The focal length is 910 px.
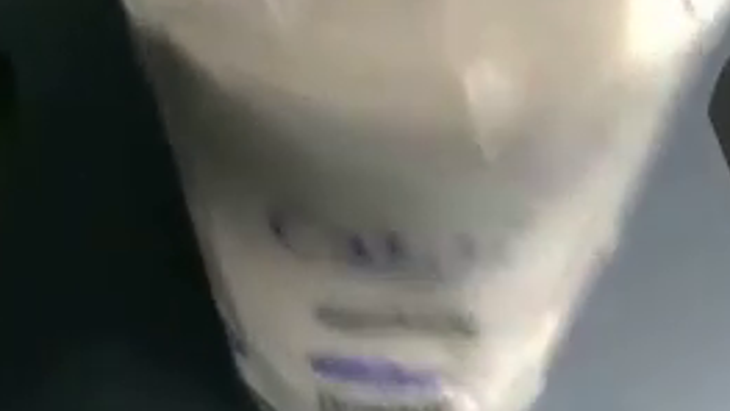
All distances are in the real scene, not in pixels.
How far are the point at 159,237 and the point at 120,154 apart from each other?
0.031 metres

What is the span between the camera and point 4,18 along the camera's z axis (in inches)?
11.72

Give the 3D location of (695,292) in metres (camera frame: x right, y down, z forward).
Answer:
(0.078, 0.020, 0.229)

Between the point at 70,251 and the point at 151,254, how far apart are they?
0.072 ft

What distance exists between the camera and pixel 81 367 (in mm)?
225

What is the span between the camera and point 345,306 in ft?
0.438

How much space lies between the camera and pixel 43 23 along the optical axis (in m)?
0.293

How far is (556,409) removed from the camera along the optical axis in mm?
219

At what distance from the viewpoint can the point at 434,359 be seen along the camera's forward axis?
0.492 ft

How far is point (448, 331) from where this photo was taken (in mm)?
141

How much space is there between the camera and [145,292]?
236 millimetres

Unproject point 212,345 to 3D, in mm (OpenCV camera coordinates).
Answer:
(-39, 34, 230)

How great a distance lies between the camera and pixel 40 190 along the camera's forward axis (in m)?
0.254

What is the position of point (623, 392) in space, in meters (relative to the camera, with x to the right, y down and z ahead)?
(0.058, 0.042, 0.220)

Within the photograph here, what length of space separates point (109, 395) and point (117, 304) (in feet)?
0.079

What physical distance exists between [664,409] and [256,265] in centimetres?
12.5
